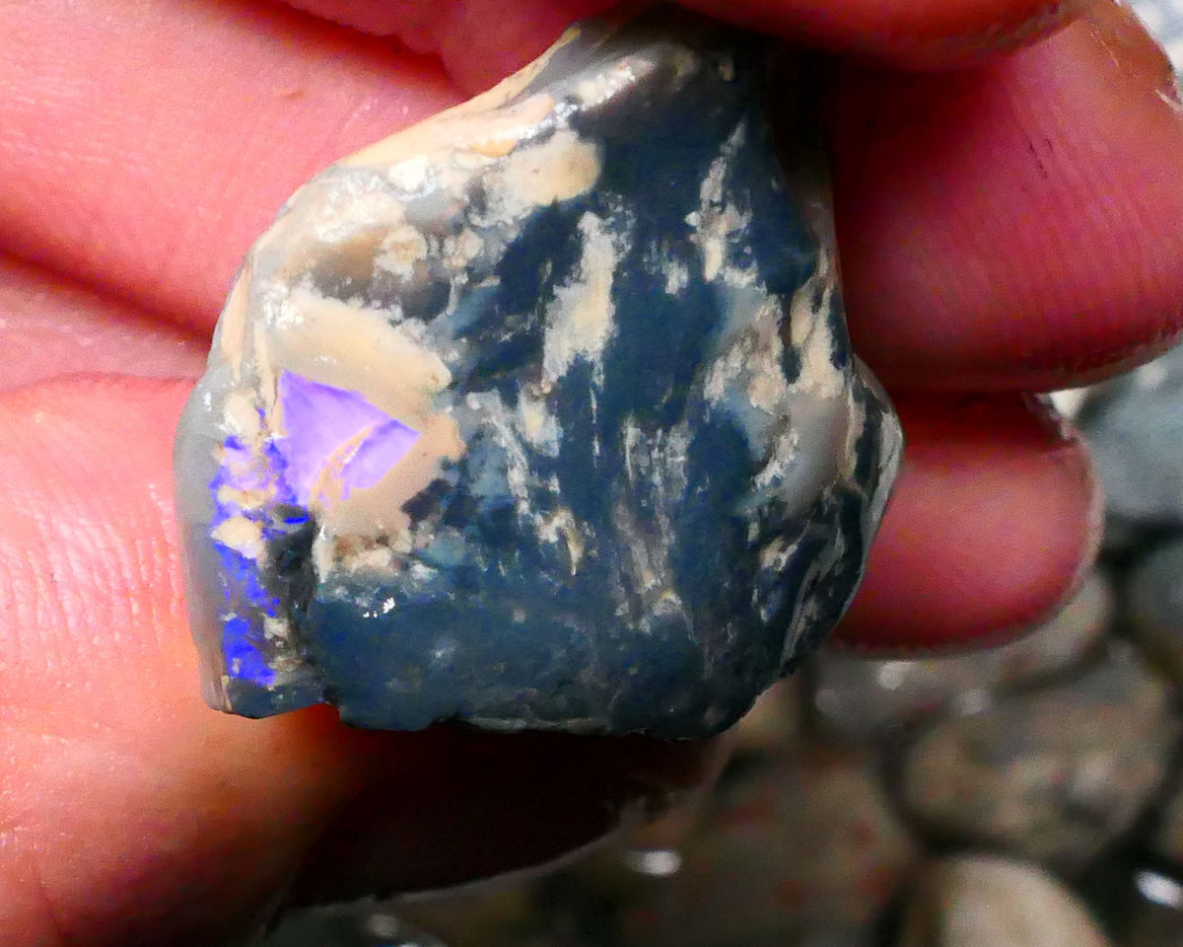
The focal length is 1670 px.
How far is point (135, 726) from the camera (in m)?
0.124
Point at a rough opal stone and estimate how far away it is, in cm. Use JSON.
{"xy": [537, 412], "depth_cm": 10.8}
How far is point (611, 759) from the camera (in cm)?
15.7
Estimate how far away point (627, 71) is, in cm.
10.6
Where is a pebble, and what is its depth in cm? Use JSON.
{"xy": [1046, 767], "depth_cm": 17.4}
